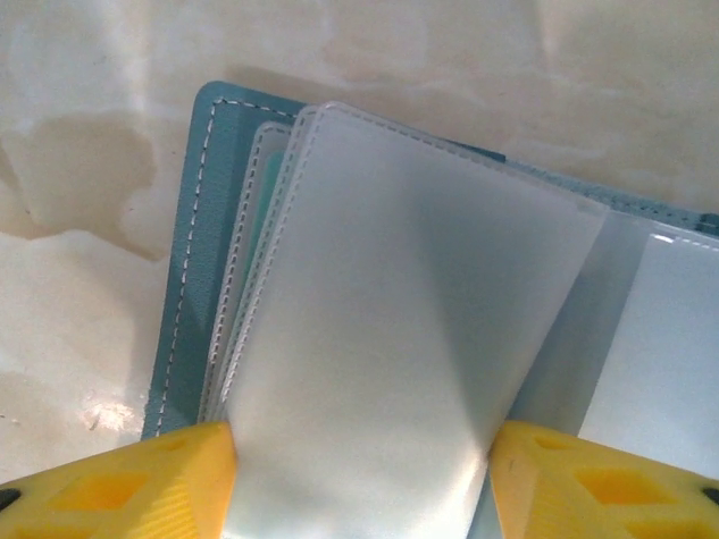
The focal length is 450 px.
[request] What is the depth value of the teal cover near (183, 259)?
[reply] 0.089 m.
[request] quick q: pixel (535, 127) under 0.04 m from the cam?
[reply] No.
